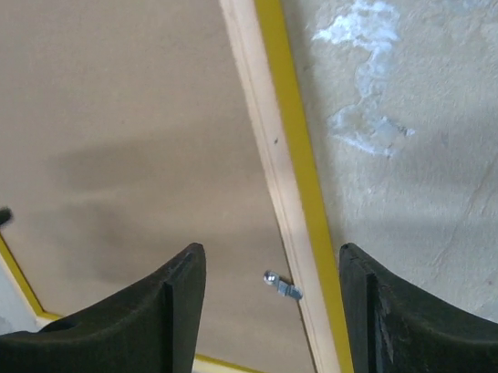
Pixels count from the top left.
[INFO] depth to the small metal clip at (x=286, y=290): 205 millimeters
[INFO] left/right shift for the small metal clip at (x=286, y=290): right: 7 millimeters
